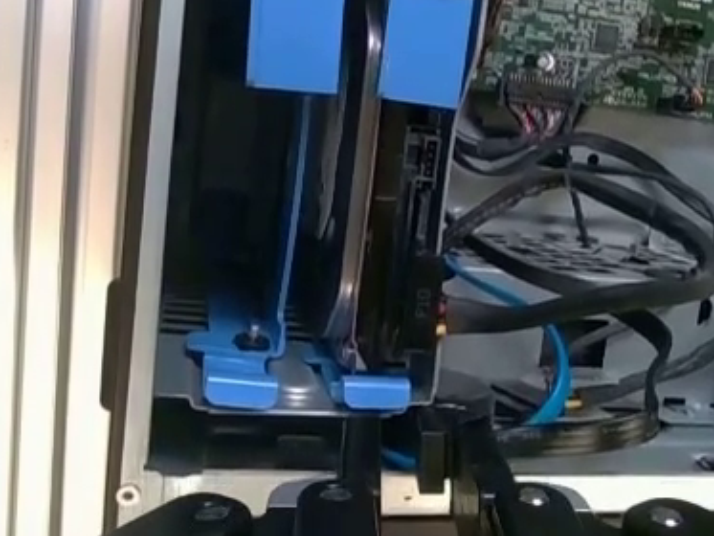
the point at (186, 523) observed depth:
104 mm.
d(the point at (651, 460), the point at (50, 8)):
266 mm.
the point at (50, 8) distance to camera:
291 mm.
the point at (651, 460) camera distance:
206 mm.
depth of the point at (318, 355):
204 mm.
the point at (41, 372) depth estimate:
315 mm.
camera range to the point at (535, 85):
314 mm.
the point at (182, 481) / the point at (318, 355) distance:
53 mm.
